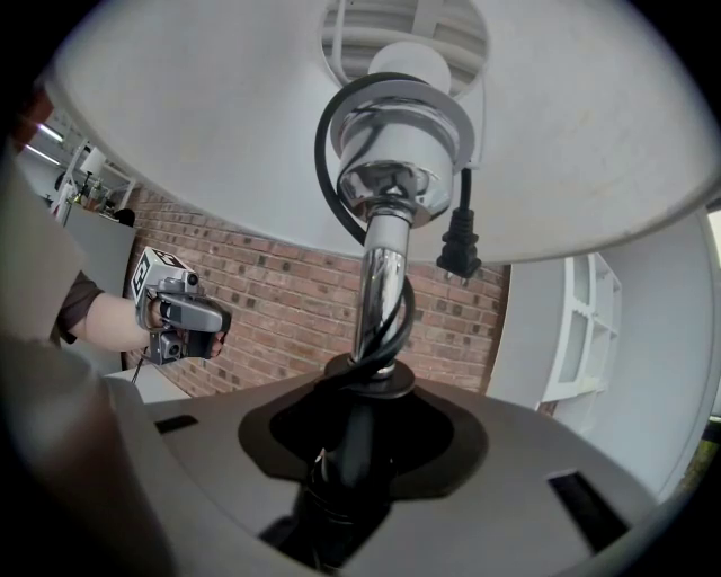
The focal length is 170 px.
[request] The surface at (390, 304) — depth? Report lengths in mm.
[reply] 74 millimetres
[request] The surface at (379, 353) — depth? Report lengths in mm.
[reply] 74 millimetres
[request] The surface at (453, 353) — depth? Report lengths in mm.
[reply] 633 millimetres
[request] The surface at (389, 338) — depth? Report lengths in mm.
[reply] 75 millimetres
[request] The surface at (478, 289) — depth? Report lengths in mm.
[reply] 658 millimetres
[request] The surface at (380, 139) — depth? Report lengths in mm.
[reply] 63 millimetres
